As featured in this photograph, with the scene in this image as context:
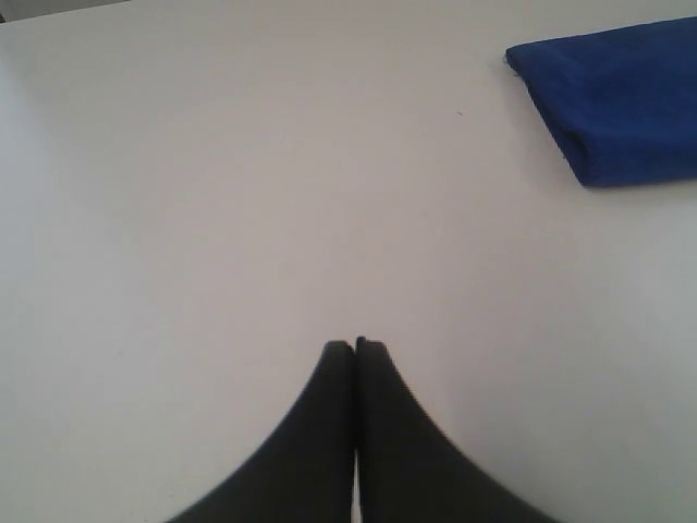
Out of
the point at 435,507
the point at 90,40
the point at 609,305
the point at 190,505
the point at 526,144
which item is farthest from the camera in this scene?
the point at 90,40

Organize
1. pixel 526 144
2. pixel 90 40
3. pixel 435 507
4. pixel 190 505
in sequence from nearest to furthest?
pixel 435 507
pixel 190 505
pixel 526 144
pixel 90 40

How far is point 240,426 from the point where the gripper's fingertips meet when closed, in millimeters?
141

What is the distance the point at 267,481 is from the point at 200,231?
285 millimetres

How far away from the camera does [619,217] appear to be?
31.0 cm

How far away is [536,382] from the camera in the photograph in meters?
0.242

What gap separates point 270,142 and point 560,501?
0.294 metres

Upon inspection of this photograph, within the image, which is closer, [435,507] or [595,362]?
[435,507]

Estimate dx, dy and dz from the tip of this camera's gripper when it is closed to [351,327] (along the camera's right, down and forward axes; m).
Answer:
(0.001, 0.014, 0.154)

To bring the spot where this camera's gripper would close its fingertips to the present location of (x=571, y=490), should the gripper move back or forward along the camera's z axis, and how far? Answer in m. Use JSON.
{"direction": "forward", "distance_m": 0.089}

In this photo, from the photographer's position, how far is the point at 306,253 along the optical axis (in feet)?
1.034

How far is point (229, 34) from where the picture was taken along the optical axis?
0.543m

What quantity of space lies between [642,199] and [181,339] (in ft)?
0.894

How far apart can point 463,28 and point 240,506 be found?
0.503 m

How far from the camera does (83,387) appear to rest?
264 millimetres

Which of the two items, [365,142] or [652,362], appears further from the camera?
[365,142]

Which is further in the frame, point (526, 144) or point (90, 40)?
point (90, 40)

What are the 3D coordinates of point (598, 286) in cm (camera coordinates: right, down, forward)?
(12.9, 2.5, 27.7)

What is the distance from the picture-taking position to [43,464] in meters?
0.237

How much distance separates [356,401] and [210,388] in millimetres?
184

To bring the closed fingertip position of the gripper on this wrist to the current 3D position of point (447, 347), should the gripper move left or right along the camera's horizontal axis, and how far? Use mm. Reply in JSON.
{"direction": "right", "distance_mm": 47}

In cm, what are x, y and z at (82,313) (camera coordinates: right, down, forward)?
(-14.6, 4.2, 29.9)

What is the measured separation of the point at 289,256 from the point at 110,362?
0.108 meters

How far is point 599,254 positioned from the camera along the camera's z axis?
292 millimetres

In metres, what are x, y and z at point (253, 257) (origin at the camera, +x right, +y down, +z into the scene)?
(-0.055, 0.012, 0.317)

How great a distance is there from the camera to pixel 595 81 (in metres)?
0.385

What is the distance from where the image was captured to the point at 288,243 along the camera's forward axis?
1.056ft
